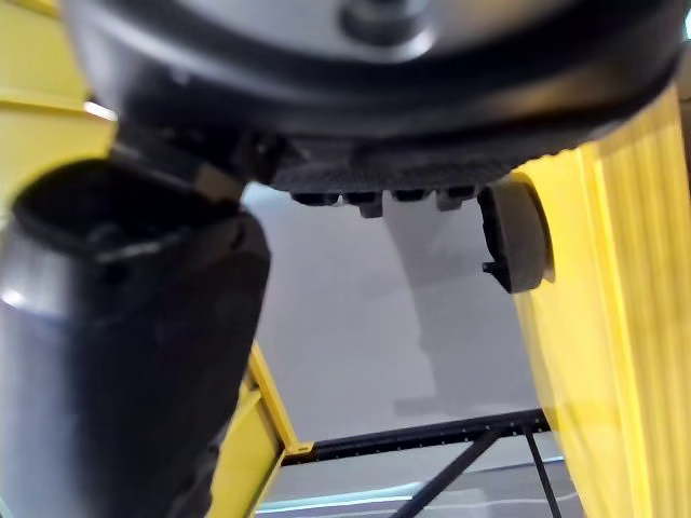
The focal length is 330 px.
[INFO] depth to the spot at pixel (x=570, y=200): 15 centimetres
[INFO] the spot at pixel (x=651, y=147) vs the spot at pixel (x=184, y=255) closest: the spot at pixel (x=184, y=255)
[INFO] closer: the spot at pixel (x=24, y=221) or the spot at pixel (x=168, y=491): the spot at pixel (x=24, y=221)
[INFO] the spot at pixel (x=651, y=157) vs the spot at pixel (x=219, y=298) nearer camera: the spot at pixel (x=219, y=298)
